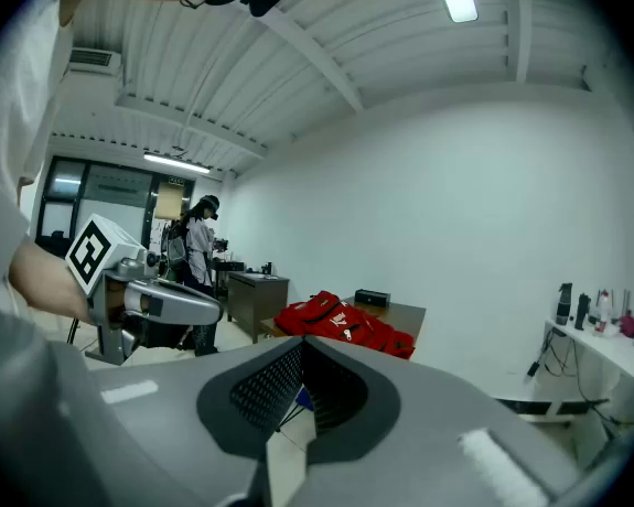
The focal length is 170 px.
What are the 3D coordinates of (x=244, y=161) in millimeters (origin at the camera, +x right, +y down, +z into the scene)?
(-1573, -2049, 3220)

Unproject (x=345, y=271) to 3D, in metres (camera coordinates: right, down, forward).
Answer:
(0.270, 0.170, 1.548)

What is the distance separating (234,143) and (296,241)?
202.8 cm

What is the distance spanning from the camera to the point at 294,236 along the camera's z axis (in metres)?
2.047

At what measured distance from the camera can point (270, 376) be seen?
0.064 m

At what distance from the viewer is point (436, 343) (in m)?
0.995

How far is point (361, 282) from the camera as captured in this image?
1440mm

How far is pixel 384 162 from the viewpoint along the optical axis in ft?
4.494

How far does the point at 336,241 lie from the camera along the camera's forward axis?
1642 mm

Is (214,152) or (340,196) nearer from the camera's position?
(340,196)

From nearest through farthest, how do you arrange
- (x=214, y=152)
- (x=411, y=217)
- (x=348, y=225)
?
(x=411, y=217)
(x=348, y=225)
(x=214, y=152)

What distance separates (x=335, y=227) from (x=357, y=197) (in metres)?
0.359

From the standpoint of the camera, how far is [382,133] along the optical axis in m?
1.385

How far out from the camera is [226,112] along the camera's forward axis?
1783 millimetres

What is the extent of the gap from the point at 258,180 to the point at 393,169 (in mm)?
2371

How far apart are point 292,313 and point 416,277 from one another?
0.983 m

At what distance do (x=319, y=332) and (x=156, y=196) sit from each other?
15.780ft

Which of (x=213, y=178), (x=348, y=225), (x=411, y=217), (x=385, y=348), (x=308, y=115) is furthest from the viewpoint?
(x=213, y=178)

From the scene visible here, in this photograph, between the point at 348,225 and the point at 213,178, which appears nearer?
the point at 348,225

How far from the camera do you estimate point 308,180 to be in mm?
1981

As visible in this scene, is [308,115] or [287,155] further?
[287,155]

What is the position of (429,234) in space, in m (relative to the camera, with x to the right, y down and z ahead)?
(0.836, -0.148, 1.120)

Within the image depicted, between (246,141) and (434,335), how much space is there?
3.573 metres
